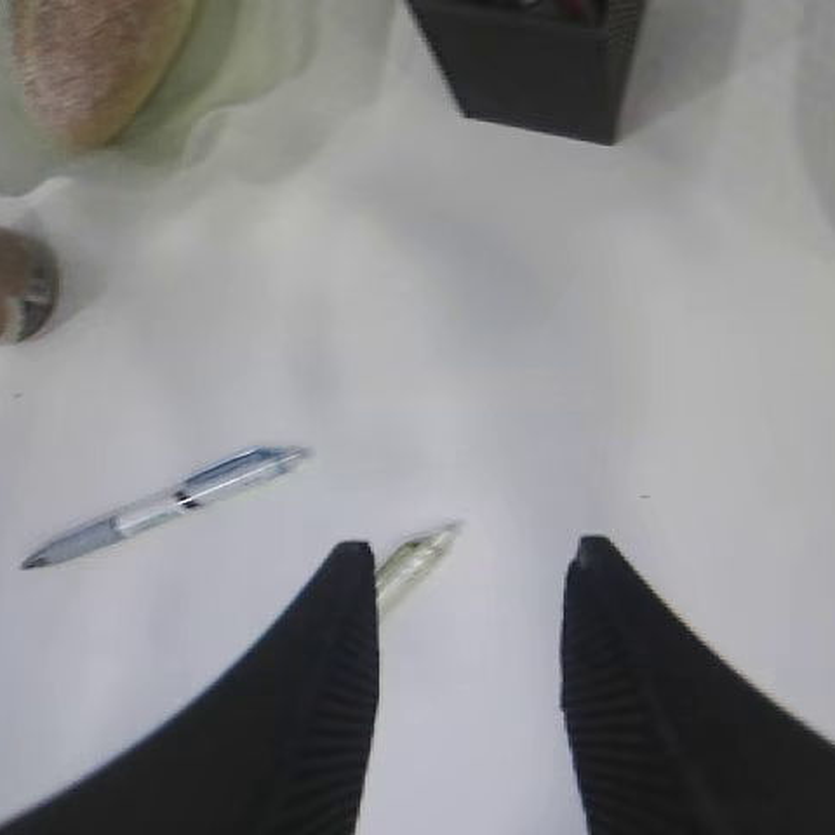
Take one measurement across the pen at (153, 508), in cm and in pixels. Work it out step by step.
Actual size ≈ 15.0 cm
Endpoints: (23, 562), (302, 447)
Size in the image = sqrt((302 - 23)^2 + (562 - 447)^2) = 302 px
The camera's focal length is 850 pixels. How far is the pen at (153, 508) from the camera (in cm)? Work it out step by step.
Depth = focal length * actual size / size in the image = 850 * 15.0 / 302 = 42.2 cm
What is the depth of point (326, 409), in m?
0.397
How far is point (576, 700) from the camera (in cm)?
11.0
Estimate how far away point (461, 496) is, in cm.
38.1
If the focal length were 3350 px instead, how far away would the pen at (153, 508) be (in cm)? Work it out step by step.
Depth = focal length * actual size / size in the image = 3350 * 15.0 / 302 = 166.4 cm
